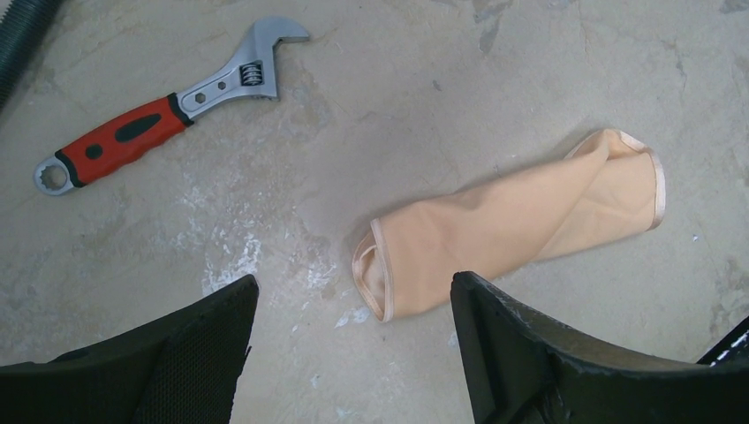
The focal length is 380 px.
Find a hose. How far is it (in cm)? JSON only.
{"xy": [26, 30], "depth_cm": 29.7}
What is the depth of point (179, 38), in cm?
32.2
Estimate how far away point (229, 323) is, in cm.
11.9
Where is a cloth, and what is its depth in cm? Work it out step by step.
Position in the image: (584, 200)
Edges: (354, 278), (661, 167)
Apparent size = √((661 − 354)² + (278 − 167)²) = 326 px
True size ≈ 28.3 cm
Distance = focal length × true size / apparent size = 380 × 28.3 / 326 = 33.0 cm
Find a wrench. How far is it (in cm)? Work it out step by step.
Position in the image: (147, 125)
Edges: (60, 194), (308, 33)
Apparent size = √((308 − 60)² + (194 − 33)²) = 296 px
True size ≈ 24.6 cm
Distance = focal length × true size / apparent size = 380 × 24.6 / 296 = 31.6 cm
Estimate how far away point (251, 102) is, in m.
0.329
